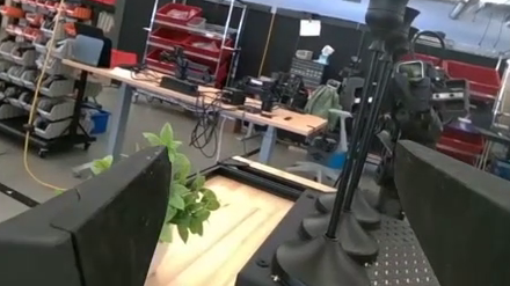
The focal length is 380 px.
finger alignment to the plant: left 0.073 meters; down 0.188 meters
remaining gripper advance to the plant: 0.242 meters
